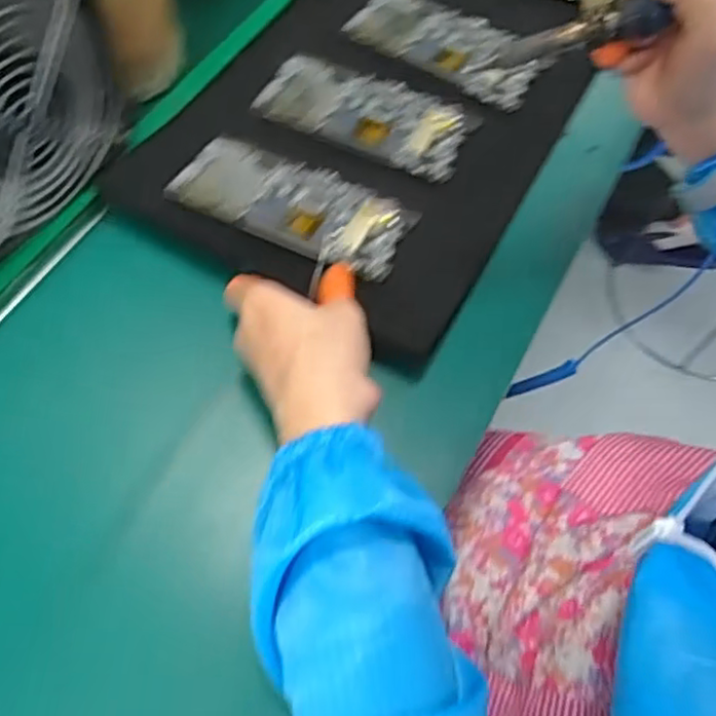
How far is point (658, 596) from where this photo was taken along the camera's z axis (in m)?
0.285

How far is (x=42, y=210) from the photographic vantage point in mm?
428

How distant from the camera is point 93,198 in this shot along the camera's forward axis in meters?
0.449

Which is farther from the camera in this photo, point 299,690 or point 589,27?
point 589,27

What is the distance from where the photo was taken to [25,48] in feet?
1.179

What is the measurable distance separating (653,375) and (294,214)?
0.987 metres

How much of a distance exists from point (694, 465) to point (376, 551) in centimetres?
28.7

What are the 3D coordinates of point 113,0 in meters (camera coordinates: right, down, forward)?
(-0.153, -0.224, 0.423)

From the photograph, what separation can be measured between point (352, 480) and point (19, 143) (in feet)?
0.904

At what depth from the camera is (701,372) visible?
4.040 feet

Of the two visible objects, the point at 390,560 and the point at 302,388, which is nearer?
the point at 390,560

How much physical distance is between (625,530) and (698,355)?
2.946 ft

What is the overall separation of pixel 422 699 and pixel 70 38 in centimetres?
38.2

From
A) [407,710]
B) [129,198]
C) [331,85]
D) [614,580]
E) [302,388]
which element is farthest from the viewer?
[331,85]

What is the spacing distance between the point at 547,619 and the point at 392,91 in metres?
0.381

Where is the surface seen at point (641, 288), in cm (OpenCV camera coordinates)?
(55.8, -13.8, 135.9)

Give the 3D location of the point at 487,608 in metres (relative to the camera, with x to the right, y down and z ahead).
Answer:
(0.087, 0.169, 0.466)

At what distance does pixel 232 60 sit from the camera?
1.711ft

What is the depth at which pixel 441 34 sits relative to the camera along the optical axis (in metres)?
0.545

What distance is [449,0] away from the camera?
22.16 inches

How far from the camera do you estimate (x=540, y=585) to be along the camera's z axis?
0.448m

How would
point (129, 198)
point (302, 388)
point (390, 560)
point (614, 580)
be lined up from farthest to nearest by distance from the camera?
point (129, 198) → point (614, 580) → point (302, 388) → point (390, 560)

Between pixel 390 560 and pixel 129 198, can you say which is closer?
pixel 390 560
